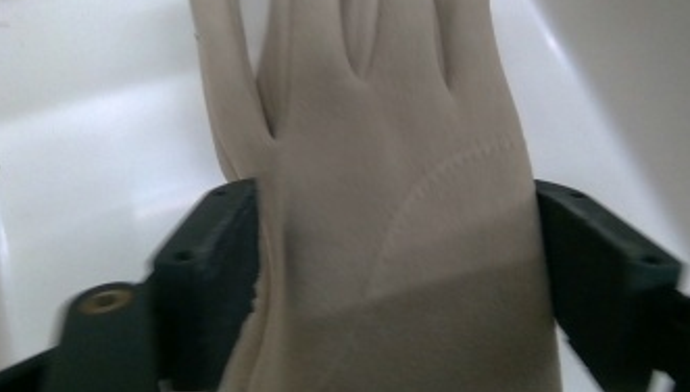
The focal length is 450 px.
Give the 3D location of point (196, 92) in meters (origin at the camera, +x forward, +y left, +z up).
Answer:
(0.177, 0.058, 0.040)

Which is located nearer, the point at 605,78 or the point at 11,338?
the point at 11,338

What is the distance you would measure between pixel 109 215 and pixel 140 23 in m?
0.081

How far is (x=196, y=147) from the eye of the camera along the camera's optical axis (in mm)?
172

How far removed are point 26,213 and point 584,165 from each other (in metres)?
0.212

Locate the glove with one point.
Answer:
(384,184)

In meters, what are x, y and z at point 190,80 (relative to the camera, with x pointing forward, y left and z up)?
(0.178, 0.061, 0.046)

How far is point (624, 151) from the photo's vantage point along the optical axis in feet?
0.568

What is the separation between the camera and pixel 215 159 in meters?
0.170

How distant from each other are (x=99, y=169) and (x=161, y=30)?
0.204 ft

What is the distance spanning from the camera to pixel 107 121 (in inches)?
6.85

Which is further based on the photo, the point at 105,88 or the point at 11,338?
the point at 105,88

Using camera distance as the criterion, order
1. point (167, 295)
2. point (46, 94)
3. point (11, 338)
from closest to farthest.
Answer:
point (167, 295), point (11, 338), point (46, 94)

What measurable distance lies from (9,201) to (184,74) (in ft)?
0.256

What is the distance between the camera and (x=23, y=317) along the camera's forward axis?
0.505ft

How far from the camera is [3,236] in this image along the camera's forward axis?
161mm

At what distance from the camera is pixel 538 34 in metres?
0.191

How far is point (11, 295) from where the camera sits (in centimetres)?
15.6
